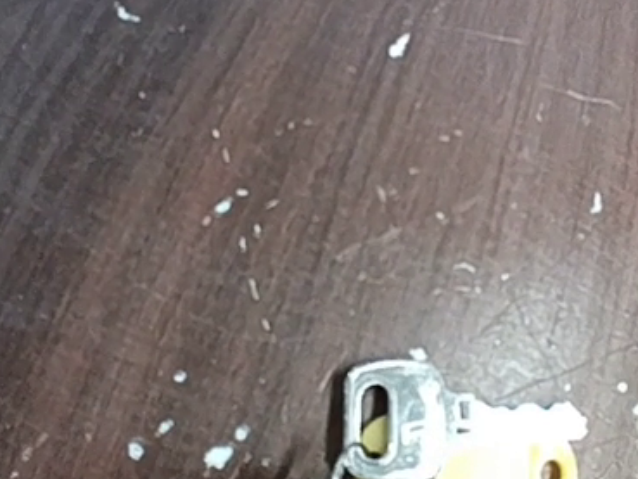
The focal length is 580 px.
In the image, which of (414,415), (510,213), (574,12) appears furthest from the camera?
(574,12)

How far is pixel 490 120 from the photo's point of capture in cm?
13.8

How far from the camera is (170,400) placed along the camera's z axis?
0.105m

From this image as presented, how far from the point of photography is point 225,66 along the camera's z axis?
0.425ft

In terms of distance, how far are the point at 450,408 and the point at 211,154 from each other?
0.235 ft

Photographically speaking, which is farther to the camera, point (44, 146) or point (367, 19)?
point (367, 19)

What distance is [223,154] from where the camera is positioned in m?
0.122

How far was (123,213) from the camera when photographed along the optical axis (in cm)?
11.5

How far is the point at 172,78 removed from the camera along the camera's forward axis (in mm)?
126

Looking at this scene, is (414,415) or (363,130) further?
(363,130)

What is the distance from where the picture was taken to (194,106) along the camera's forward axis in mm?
125

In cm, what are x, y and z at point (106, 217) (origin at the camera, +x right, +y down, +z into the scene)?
(-4.3, -0.4, 11.4)

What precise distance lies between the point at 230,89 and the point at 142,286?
1.91 inches

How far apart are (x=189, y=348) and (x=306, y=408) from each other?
0.082 ft

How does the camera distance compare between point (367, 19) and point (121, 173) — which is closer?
point (121, 173)

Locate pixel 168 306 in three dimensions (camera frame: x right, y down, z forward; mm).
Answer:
(-29, 13, 110)

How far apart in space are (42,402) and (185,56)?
0.081 metres

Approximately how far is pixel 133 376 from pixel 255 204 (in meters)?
0.042

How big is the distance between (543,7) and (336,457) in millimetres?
138

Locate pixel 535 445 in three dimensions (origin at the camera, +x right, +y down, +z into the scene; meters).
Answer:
(0.045, 0.044, 0.112)

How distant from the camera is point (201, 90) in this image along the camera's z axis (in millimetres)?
126

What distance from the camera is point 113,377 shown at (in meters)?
0.104

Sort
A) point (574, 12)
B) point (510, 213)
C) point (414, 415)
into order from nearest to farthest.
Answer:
point (414, 415)
point (510, 213)
point (574, 12)
